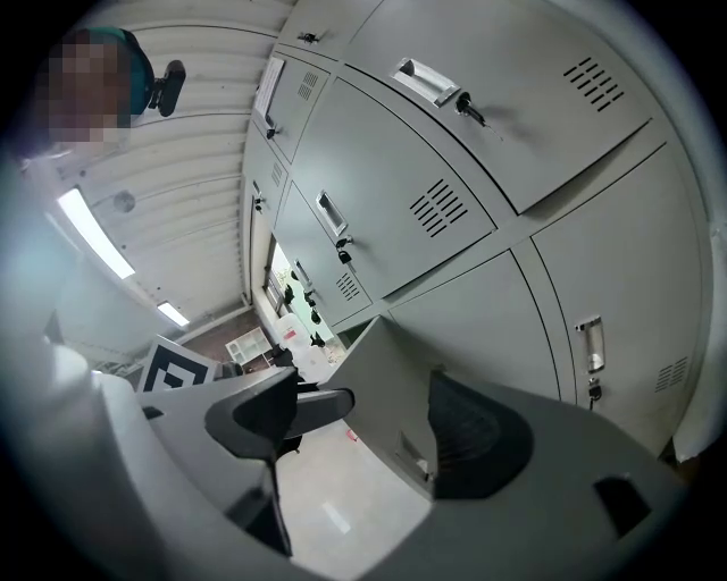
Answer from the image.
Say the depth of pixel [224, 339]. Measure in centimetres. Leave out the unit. 354.5
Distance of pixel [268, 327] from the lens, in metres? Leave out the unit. 3.928
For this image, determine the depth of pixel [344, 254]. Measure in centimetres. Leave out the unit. 33.3
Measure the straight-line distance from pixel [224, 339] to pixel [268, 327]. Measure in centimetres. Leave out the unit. 125.1
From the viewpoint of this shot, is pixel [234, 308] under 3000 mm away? No.
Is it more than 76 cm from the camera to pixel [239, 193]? Yes.
